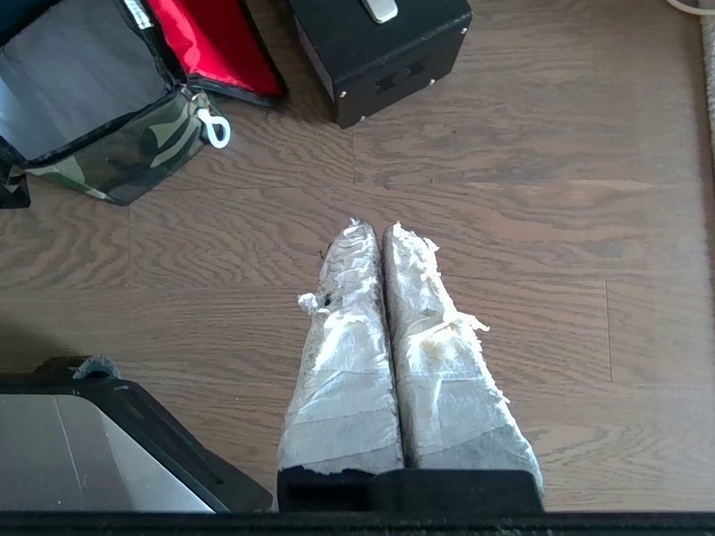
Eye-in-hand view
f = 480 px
Need depth of the case at (379, 51) from the camera. In cm, please. Answer: It's 50.9 cm away.
Distance of the case at (379, 51) relative to pixel (509, 320)? In cm, please. Answer: Around 35.6 cm.
What's the depth to pixel (75, 307)? In cm, please. Answer: Approximately 62.4 cm.
Along the viewing direction, how far away is pixel (449, 209)? In cm, please. Answer: The depth is 63.2 cm.
So how far away from us is pixel (83, 222) in this picture? In cm, please. Answer: Close to 63.6 cm.
Please tell me the depth of pixel (436, 74) as seen from the camera. In cm, please. Answer: I'd estimate 61.1 cm.
